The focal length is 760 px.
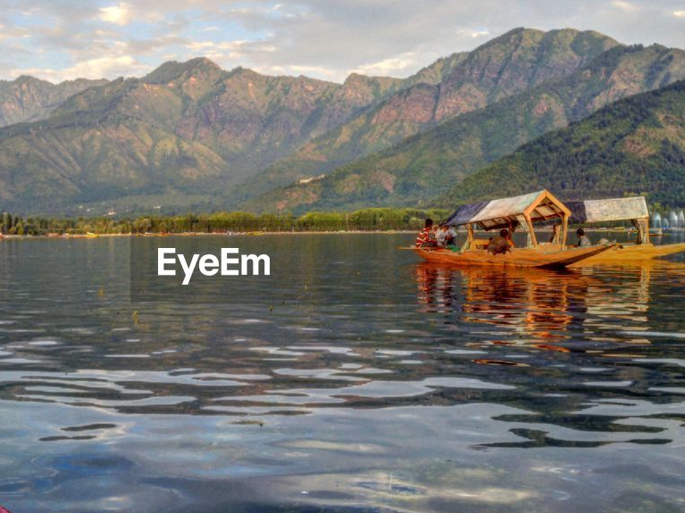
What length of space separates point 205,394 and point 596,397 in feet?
29.7

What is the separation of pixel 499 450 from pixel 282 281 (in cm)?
4521

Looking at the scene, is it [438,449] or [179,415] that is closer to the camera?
[438,449]

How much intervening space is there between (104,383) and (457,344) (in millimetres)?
11720

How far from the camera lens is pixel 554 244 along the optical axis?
2488 inches

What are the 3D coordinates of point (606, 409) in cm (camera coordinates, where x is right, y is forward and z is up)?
(559, 1643, -325)

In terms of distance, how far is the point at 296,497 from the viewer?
36.3 ft

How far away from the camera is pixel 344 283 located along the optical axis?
54.5m

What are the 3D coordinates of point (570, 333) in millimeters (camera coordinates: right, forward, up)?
(8159, 27788, -2775)

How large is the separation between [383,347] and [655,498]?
581 inches

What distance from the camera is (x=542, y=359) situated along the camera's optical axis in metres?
22.6

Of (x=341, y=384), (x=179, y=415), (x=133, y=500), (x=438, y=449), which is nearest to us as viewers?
(x=133, y=500)

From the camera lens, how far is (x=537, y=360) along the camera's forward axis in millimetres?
22345

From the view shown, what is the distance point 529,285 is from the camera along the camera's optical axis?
162ft

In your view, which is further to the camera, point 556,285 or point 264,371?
point 556,285

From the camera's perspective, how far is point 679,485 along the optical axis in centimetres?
1153

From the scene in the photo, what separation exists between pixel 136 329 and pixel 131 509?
21123mm

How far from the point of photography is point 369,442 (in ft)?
45.6

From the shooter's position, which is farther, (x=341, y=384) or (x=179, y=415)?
(x=341, y=384)

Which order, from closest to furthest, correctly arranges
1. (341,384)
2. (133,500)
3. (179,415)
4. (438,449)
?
1. (133,500)
2. (438,449)
3. (179,415)
4. (341,384)

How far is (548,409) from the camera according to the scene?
53.8 feet

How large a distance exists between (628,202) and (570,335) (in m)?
44.8

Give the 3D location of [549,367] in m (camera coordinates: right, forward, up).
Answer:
(5.70, 21.32, -3.07)
